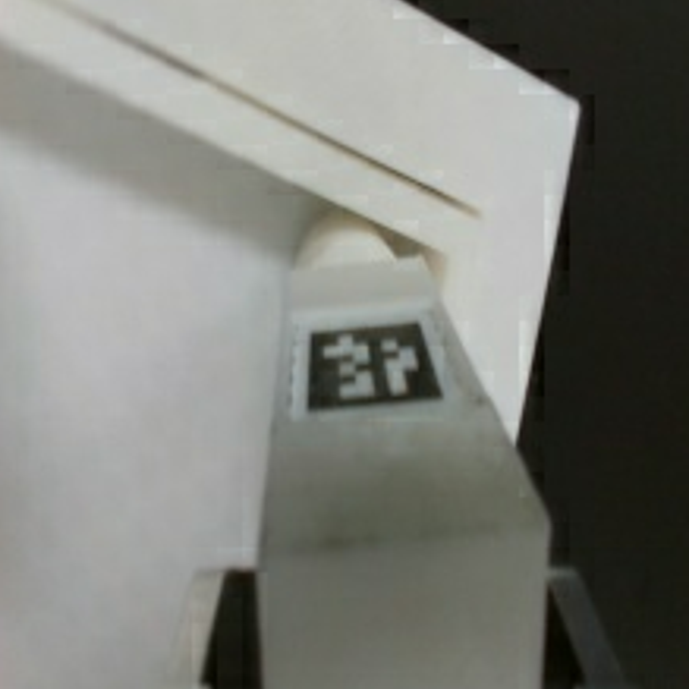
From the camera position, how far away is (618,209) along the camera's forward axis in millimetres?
163

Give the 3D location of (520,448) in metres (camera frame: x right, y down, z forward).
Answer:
(0.061, 0.020, 0.172)

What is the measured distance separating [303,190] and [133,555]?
0.083m

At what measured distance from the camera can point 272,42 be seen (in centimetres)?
11.2

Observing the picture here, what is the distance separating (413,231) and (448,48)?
25 mm

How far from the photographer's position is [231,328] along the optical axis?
0.150 metres

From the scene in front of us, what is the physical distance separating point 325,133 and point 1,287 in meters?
0.095

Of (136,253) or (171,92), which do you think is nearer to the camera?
(171,92)

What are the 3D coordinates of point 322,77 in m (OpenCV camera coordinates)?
(-0.005, -0.035, 0.115)

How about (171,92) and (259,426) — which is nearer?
(171,92)

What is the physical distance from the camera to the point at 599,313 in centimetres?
16.8

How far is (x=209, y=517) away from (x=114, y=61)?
8.2cm

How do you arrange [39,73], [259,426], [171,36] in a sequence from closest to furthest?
[171,36]
[39,73]
[259,426]

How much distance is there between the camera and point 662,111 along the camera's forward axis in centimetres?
16.0

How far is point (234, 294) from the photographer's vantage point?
0.486 feet

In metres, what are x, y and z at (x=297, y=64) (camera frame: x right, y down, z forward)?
(-0.011, -0.036, 0.114)

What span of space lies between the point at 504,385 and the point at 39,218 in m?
0.129

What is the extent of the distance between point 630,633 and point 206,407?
0.164m

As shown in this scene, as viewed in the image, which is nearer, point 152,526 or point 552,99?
point 552,99

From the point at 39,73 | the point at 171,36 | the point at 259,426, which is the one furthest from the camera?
the point at 259,426

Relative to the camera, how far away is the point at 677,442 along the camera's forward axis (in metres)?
0.179

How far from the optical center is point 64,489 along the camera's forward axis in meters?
0.150

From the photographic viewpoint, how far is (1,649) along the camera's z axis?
0.510 feet
